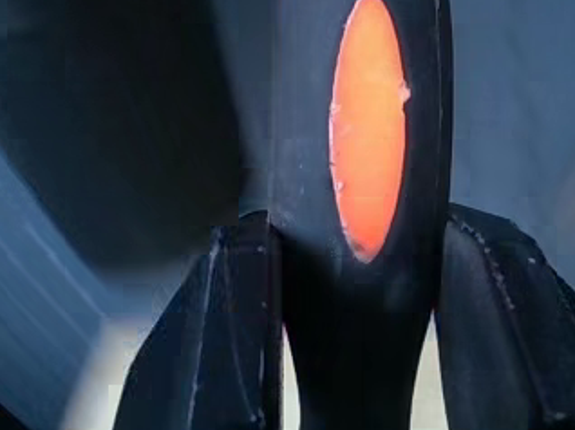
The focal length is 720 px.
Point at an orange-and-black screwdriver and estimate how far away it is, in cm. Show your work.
Position in the image: (362, 76)
Opposite edges: (272, 219), (444, 225)
Apparent size = sqrt((444 - 272)**2 + (225 - 219)**2) = 172 px
Real size ~ 2.3 cm
Distance from the camera = focal length * real size / apparent size = 720 * 2.3 / 172 = 9.6 cm
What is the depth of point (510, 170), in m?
0.306
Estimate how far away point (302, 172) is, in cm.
9.2
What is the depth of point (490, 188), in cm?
31.3
